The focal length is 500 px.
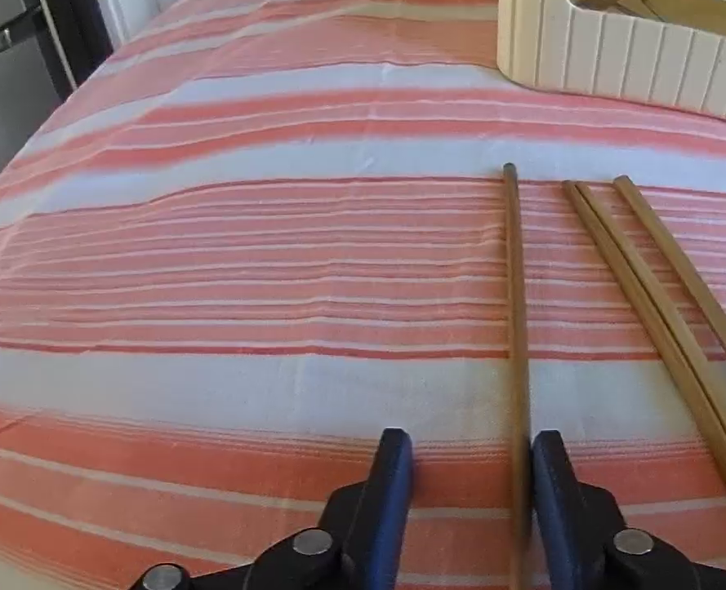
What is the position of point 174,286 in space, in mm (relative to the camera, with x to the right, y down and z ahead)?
(-70, -4, 177)

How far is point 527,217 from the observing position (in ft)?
0.553

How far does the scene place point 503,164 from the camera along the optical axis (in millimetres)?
190

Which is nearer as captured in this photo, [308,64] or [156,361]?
[156,361]

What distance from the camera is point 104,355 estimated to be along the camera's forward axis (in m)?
0.162

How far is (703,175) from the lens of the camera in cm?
17.2

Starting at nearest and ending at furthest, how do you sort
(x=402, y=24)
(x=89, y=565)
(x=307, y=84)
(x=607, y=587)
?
(x=607, y=587), (x=89, y=565), (x=307, y=84), (x=402, y=24)

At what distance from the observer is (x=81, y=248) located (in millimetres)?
205

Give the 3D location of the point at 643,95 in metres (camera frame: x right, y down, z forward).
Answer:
(0.134, -0.103, 0.209)

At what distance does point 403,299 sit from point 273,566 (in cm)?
9.7

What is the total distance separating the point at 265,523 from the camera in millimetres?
117

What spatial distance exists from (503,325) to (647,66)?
0.162 m

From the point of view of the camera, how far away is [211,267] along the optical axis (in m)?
0.179

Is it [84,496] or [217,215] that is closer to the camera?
[84,496]

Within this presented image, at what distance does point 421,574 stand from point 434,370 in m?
0.056

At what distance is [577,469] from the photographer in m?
0.111

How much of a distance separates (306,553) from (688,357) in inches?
4.49
